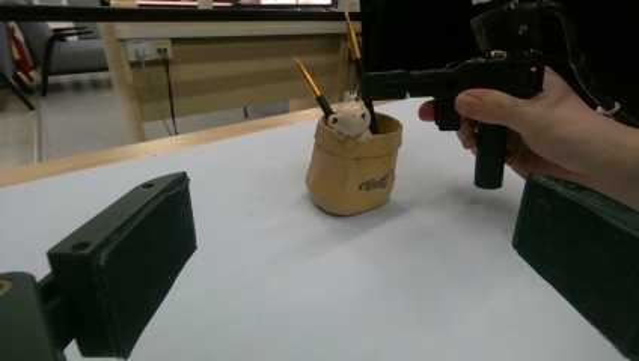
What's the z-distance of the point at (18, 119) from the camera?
I'd say 239.4 cm.
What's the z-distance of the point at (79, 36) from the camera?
I'd say 303.6 cm.
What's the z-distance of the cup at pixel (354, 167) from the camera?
I'd say 27.3 cm.
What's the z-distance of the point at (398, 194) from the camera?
I'd say 33.7 cm.
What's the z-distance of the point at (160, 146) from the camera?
I'd say 45.6 cm.
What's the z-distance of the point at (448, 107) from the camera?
I'd say 27.1 cm.
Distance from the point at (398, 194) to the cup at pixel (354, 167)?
Close to 8.7 cm.
